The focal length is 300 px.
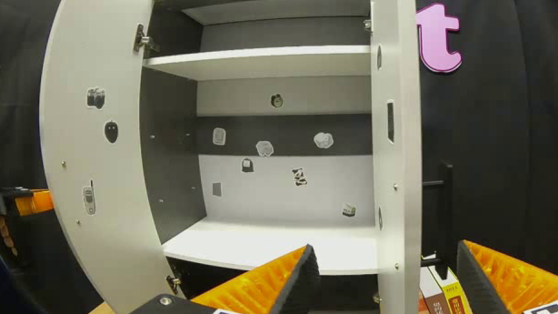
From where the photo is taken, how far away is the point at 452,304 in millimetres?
194

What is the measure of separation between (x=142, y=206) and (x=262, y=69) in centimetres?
17.5

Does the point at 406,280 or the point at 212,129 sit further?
the point at 212,129

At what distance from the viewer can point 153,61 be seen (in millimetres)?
225

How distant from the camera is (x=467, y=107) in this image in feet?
1.082

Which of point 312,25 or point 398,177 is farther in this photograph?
point 312,25

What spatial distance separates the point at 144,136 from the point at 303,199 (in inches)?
7.36

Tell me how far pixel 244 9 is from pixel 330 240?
27.4 centimetres

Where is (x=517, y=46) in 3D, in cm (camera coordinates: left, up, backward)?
(-35.1, 18.6, -29.7)

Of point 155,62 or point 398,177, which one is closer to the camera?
point 398,177

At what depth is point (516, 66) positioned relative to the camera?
30.3cm

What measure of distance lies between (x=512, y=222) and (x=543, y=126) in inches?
7.12

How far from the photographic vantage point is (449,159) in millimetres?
344

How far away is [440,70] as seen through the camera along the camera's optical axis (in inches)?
12.95

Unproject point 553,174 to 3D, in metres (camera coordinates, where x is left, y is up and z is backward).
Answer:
(-0.382, -0.049, -0.278)

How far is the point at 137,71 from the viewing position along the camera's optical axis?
0.692 ft

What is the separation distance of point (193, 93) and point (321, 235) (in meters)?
0.223

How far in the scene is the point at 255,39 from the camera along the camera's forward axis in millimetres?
313

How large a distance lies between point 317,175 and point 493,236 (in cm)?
29.7

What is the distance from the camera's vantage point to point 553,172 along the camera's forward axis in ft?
0.918

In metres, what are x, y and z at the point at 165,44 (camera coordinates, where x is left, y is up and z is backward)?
(0.119, 0.113, -0.250)

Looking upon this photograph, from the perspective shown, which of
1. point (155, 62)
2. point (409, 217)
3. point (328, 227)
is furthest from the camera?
point (328, 227)

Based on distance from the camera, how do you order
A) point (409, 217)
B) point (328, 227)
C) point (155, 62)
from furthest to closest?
point (328, 227) → point (155, 62) → point (409, 217)
